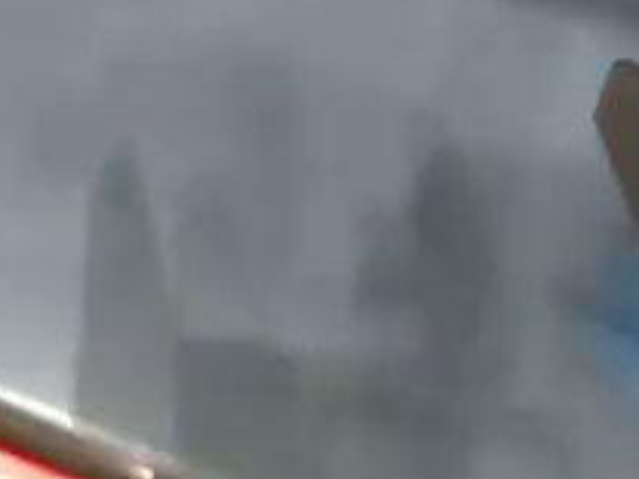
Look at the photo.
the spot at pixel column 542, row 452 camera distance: 0.23 meters.
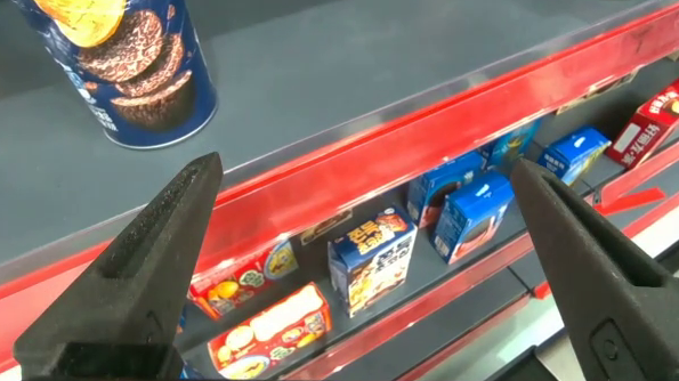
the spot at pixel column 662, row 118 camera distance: 0.67 meters.
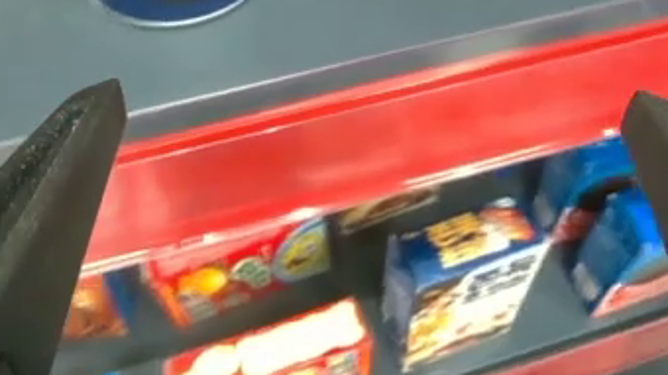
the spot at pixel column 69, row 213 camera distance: 0.10 meters.
